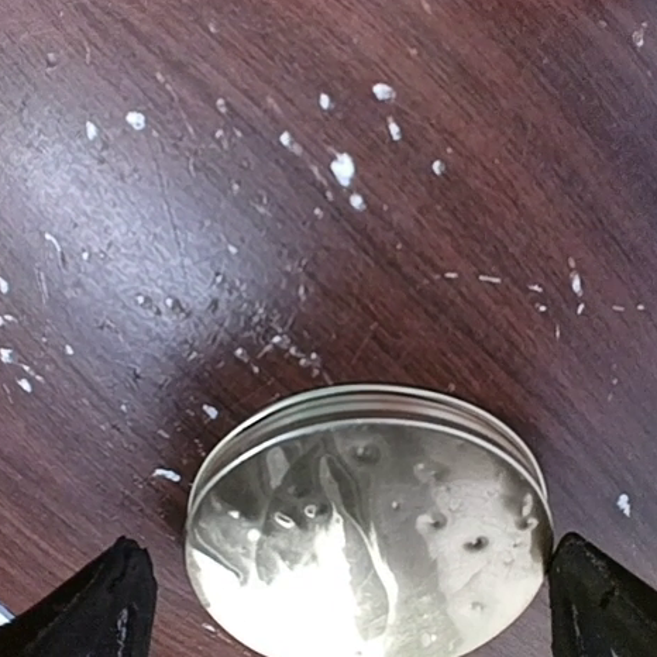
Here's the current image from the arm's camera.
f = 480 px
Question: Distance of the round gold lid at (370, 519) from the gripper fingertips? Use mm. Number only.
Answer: 15

